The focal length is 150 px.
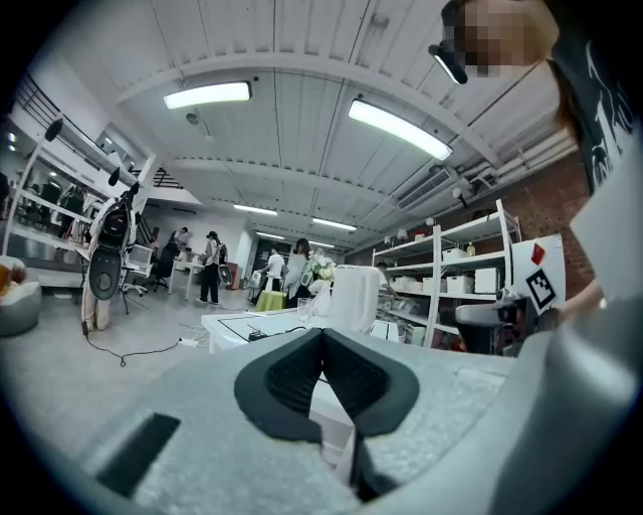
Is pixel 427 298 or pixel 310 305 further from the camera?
pixel 427 298

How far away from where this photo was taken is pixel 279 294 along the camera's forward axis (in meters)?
2.202

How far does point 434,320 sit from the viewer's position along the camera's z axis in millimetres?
1748

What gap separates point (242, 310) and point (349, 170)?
3768 mm

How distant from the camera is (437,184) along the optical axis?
77.53 inches

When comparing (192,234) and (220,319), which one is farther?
(192,234)

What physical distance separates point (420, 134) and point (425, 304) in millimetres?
2717

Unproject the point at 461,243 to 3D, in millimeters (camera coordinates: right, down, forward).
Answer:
(2410, -189, 2083)

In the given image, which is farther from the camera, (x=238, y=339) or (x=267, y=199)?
(x=267, y=199)

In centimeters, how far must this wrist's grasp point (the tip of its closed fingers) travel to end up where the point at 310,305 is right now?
59.9

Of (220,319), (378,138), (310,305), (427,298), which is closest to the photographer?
(220,319)

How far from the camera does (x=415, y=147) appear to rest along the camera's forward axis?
1708 millimetres

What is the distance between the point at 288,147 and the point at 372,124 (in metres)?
1.479

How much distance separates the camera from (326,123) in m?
1.664

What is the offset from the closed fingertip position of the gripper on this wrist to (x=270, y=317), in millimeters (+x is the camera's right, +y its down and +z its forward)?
(-246, 235, 541)

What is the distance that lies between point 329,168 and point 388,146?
3.652 ft

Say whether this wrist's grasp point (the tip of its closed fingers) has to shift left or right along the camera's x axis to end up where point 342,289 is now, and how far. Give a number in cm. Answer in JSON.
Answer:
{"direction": "right", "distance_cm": 5.1}

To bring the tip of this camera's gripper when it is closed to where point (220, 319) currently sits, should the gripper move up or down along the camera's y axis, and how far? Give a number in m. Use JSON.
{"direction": "down", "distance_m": 0.181}

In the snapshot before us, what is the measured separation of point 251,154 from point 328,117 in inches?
63.49

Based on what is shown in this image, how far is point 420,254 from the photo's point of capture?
310.3cm

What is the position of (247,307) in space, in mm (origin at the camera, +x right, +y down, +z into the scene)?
(-1913, 1347, 3554)

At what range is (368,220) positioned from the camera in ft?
14.358

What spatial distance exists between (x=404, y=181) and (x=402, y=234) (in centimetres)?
108.7

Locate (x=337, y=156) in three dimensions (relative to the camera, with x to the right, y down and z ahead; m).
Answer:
(0.243, -1.626, 2.245)

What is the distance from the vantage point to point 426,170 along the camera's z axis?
204.9cm

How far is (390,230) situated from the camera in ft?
15.327

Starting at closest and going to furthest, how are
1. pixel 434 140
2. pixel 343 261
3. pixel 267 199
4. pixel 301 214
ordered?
pixel 434 140
pixel 267 199
pixel 301 214
pixel 343 261
